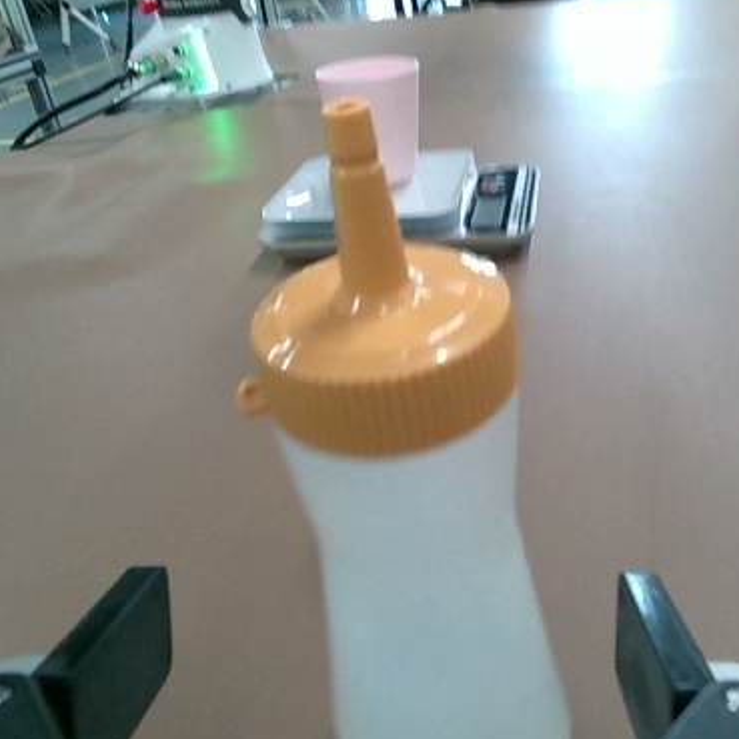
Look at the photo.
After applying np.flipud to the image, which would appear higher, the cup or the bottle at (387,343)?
the bottle
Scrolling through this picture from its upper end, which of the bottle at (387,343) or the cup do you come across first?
the cup
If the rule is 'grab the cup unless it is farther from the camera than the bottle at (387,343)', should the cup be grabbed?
no
